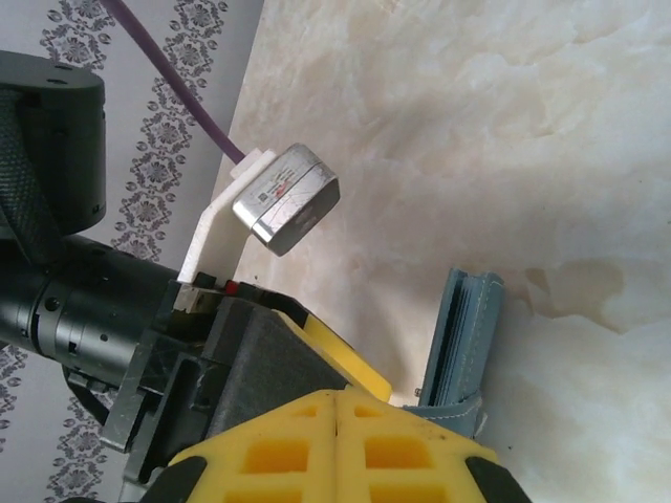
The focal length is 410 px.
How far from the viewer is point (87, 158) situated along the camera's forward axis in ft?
0.521

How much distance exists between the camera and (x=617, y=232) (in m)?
0.161

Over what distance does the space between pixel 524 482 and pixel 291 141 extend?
1.143 ft

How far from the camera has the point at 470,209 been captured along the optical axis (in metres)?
0.221

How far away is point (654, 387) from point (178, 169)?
0.615m

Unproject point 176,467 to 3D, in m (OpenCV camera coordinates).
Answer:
(-0.024, 0.032, 0.061)

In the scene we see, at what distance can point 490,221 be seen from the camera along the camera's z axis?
0.689 feet

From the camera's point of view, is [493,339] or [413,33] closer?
[493,339]

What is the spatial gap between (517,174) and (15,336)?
238 mm

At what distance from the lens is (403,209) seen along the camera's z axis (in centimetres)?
26.4

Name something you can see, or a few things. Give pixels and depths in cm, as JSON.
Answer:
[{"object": "card holder", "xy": [463, 340], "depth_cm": 18.0}]

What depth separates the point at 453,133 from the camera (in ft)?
0.796

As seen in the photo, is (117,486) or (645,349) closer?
(645,349)

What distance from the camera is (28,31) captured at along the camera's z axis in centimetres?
50.4

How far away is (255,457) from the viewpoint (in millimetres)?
70

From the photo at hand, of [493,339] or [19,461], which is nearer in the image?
[493,339]

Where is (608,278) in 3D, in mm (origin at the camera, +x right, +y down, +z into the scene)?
(107, 9, 161)

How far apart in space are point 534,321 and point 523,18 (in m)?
0.161
